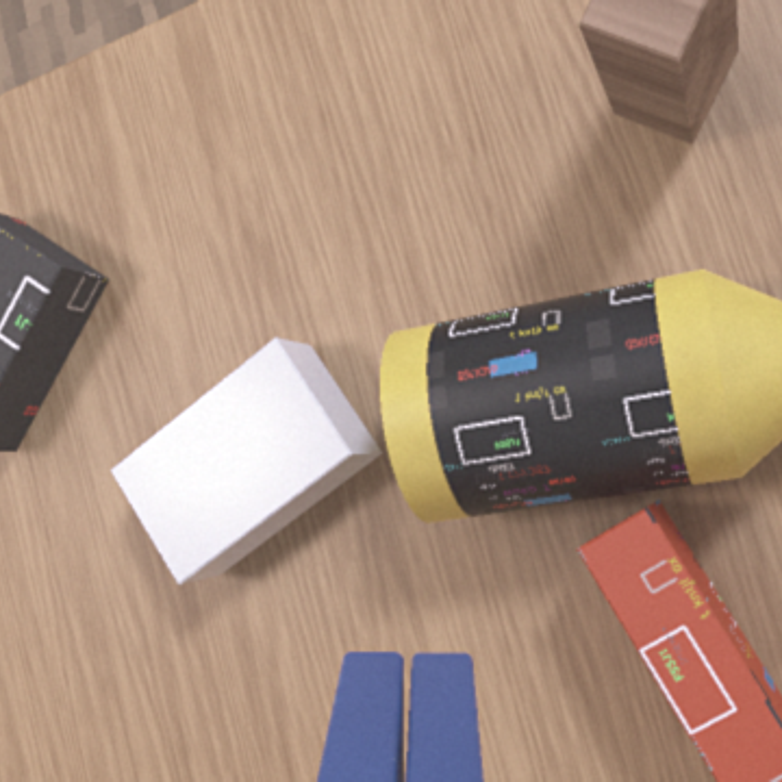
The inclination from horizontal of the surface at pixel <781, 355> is 34 degrees.
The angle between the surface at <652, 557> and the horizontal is 0 degrees.
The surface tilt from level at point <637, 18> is 0 degrees.
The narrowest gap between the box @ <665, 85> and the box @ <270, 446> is 13.8 cm.
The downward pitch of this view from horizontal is 71 degrees.
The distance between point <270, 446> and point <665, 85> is 17.4 cm.
